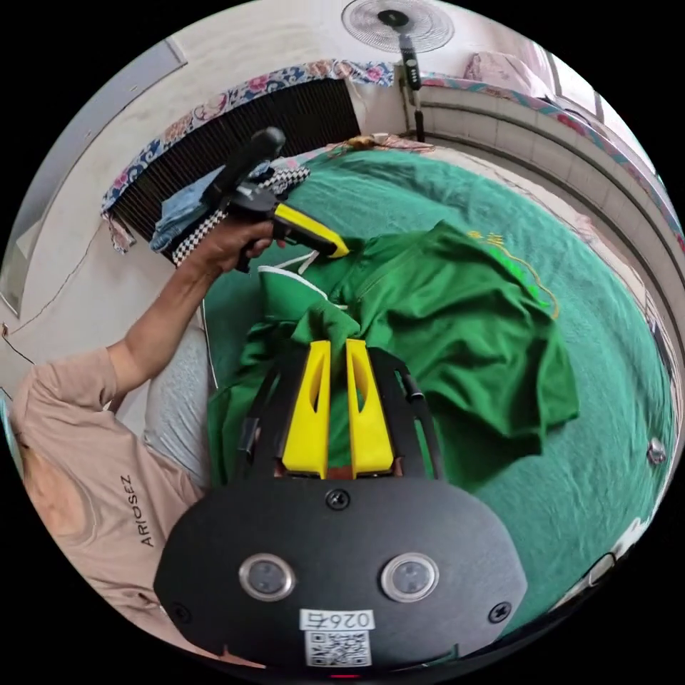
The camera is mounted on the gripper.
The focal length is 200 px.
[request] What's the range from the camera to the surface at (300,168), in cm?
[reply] 56.2 centimeters.
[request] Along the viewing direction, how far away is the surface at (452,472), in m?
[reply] 0.192 meters.
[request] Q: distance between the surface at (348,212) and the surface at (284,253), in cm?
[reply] 19.4 centimeters.
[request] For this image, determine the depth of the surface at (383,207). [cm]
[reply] 41.6 centimeters.
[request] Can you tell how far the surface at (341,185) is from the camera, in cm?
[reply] 52.6 centimeters.
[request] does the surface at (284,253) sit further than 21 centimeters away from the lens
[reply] Yes.
